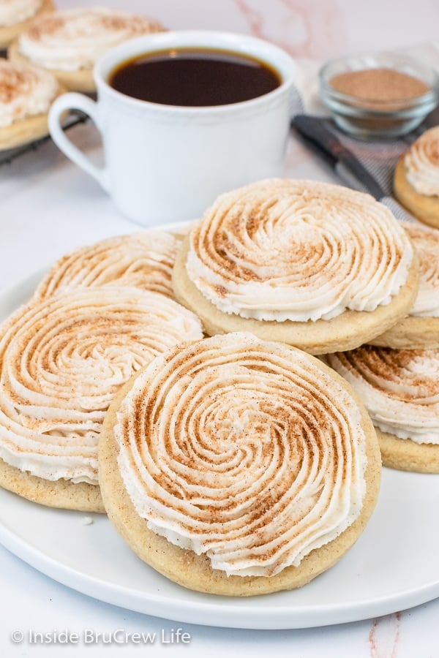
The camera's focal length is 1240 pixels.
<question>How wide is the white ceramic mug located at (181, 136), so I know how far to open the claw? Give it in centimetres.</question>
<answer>About 8.7 centimetres across.</answer>
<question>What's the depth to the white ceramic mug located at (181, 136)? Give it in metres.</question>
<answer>It's 0.562 metres away.</answer>
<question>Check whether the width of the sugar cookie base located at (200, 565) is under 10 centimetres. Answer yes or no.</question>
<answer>yes</answer>
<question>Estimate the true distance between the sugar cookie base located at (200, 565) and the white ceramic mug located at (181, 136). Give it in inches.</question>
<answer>Just about 9.1 inches.</answer>
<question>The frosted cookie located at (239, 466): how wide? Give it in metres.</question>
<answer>It measures about 0.094 metres.</answer>
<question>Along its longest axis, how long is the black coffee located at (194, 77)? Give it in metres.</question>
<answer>0.083 metres or so.</answer>
